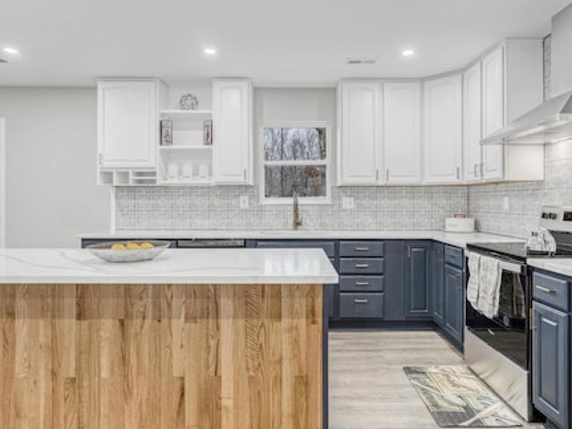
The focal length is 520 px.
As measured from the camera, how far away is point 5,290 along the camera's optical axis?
2.37 metres

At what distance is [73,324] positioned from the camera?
7.83 feet

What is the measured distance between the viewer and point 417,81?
5.04 m

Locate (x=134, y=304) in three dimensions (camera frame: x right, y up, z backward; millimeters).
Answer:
(-691, -412, -2387)

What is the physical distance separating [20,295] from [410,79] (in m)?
3.99

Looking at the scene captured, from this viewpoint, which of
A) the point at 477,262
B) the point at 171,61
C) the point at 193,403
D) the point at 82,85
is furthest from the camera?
the point at 82,85

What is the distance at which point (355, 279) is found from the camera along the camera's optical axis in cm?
477

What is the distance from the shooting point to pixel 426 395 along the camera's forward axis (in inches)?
125

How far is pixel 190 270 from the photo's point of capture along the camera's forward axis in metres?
2.26

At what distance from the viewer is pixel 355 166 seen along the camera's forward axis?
16.7ft

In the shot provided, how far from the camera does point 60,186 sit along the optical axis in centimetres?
557

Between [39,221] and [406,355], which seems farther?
[39,221]

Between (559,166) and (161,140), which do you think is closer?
(559,166)

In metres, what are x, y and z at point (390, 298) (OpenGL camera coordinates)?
(0.97, -0.77, -4.77)

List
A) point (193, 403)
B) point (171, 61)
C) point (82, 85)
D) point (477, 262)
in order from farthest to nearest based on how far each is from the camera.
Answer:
1. point (82, 85)
2. point (171, 61)
3. point (477, 262)
4. point (193, 403)

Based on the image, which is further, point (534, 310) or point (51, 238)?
point (51, 238)

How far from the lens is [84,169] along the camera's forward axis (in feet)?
18.2

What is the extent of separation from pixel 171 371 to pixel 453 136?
352cm

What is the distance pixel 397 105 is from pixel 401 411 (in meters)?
3.07

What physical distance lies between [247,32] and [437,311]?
2.85 m

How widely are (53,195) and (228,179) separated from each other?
1.96 metres

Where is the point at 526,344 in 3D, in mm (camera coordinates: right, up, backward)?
(1319, -714, -2816)

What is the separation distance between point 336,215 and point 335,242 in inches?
29.4
